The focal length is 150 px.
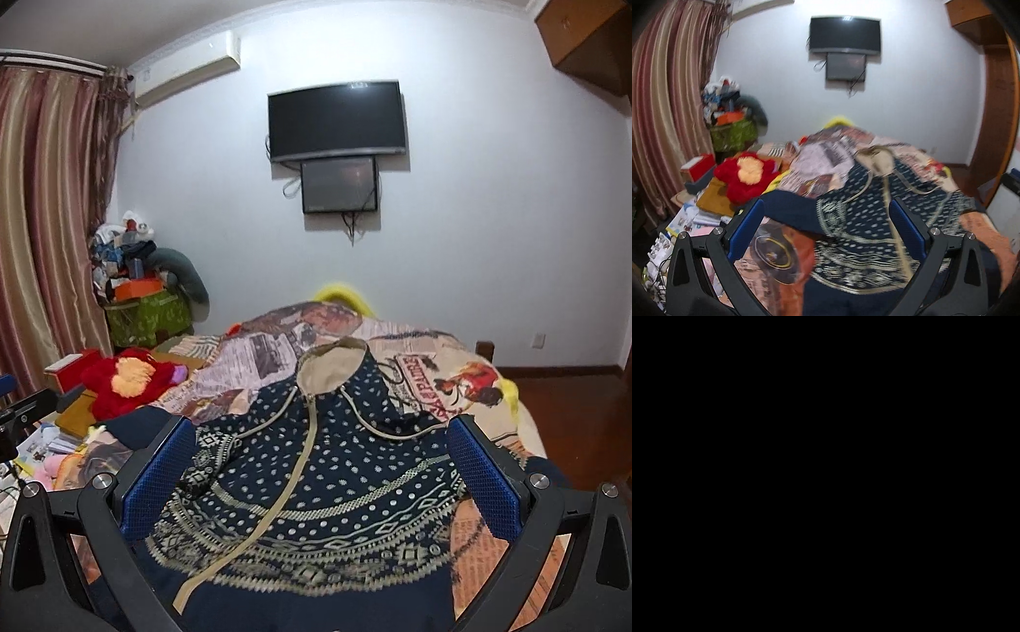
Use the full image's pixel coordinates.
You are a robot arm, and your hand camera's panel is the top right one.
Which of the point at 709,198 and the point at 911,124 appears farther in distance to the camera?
the point at 911,124

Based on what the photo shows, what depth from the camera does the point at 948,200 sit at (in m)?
0.373

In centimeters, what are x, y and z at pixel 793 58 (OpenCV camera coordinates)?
(-35.6, -106.2, 134.3)

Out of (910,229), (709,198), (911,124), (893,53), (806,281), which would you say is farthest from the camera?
(911,124)

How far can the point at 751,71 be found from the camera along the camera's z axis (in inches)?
55.48

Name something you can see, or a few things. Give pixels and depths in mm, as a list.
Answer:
- jacket (862, 219): 413 mm
- plain navy sleeve (786, 204): 404 mm

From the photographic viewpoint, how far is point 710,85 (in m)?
1.242

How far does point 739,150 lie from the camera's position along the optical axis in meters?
1.355

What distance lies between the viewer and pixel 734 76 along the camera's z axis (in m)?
1.431

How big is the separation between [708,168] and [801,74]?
1279 mm

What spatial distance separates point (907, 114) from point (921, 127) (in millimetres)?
277

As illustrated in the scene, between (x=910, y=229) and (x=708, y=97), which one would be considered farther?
(x=708, y=97)

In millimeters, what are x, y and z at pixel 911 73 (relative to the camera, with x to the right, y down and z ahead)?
(952, -930, 1272)

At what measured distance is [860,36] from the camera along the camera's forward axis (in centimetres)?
112.3

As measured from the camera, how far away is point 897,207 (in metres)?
0.101

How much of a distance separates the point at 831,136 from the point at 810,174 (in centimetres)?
32.3

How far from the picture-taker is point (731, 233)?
0.222 feet

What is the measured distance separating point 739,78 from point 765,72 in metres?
0.397
